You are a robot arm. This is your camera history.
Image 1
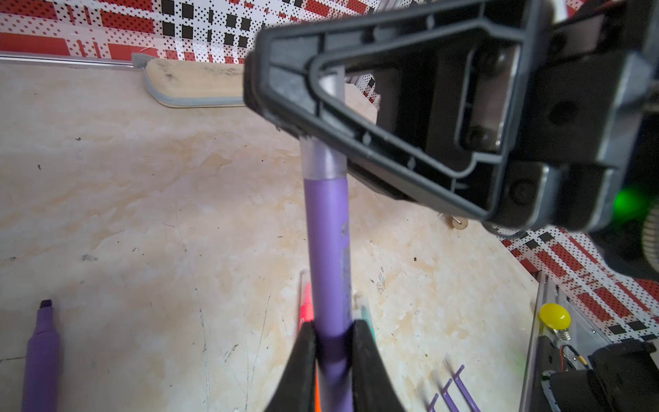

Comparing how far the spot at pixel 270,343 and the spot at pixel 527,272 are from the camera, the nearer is the spot at pixel 270,343.
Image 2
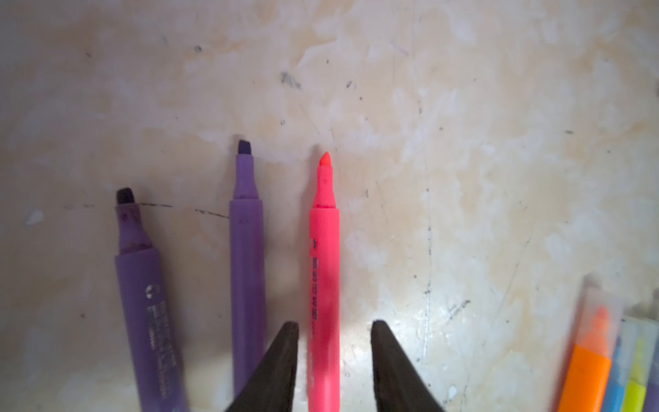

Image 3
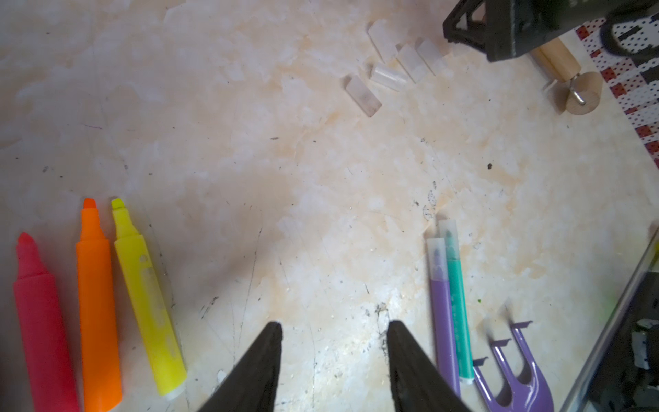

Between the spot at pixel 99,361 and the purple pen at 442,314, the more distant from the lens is the purple pen at 442,314.
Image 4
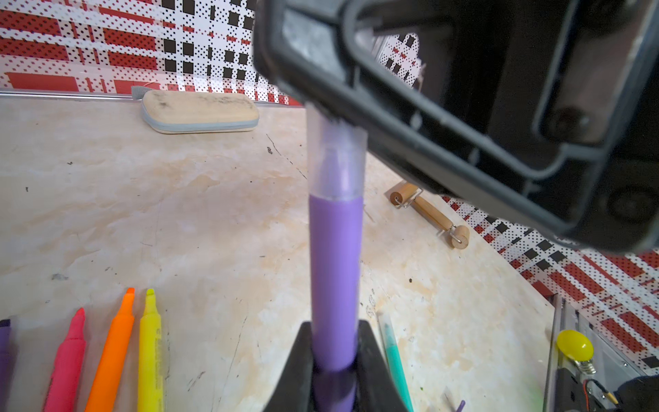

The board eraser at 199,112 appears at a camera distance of 37.5 centimeters.
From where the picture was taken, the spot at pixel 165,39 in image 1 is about 42.2 centimeters away.
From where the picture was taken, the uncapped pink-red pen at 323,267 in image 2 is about 10.9 centimeters away.
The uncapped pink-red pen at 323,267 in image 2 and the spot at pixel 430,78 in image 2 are 11.7 centimeters apart.
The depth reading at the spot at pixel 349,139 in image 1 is 6.2 centimeters.
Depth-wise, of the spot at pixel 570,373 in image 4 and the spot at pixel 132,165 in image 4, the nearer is the spot at pixel 132,165 in image 4.
